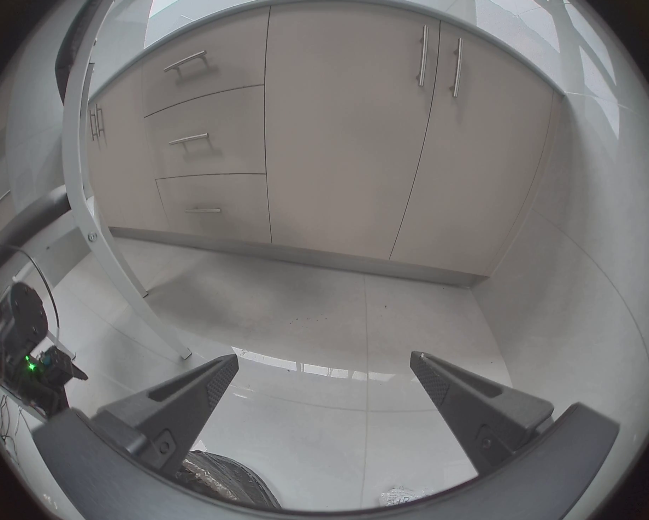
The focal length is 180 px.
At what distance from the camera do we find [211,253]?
2.295ft

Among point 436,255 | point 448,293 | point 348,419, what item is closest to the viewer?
point 348,419

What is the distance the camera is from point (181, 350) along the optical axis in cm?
34.0

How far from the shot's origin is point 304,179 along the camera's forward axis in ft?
1.47

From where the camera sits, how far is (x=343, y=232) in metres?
0.53

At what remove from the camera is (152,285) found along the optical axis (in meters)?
0.52

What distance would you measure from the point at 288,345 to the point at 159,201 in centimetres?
69.7

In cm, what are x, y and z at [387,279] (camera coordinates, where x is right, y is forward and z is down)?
(23.9, 66.9, 7.2)

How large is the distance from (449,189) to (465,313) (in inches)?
17.47

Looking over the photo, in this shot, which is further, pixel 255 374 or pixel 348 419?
pixel 255 374

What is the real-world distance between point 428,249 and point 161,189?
36.74 inches

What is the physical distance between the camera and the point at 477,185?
382 mm

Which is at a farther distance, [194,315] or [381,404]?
[194,315]

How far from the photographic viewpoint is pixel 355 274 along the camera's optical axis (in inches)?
26.66

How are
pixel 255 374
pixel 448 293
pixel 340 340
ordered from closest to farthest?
pixel 255 374 → pixel 340 340 → pixel 448 293

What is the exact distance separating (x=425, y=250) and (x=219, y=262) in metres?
0.74

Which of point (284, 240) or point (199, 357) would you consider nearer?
point (199, 357)

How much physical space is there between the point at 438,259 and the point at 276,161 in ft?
1.85

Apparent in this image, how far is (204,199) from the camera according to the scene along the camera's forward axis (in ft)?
1.67

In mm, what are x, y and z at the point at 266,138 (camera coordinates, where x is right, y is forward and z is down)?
(-142, 393, -301)

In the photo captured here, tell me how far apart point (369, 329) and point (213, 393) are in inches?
19.20

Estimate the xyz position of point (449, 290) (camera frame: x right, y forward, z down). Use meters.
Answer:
(0.505, 0.646, 0.119)

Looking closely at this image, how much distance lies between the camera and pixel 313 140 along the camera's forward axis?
0.39 metres
